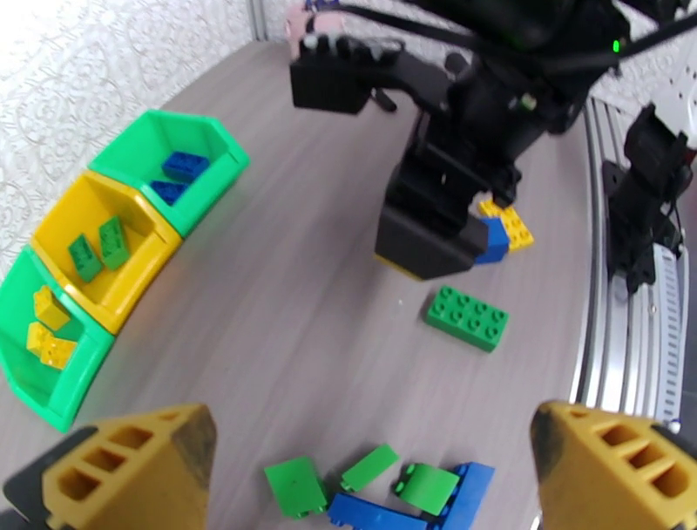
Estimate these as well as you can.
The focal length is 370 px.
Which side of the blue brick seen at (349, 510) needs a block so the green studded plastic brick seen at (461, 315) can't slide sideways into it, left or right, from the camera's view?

right

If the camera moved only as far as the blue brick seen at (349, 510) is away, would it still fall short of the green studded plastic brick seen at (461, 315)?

yes

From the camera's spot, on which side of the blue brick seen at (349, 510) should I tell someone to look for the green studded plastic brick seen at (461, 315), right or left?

right

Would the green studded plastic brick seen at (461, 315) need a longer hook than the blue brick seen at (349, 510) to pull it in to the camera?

yes

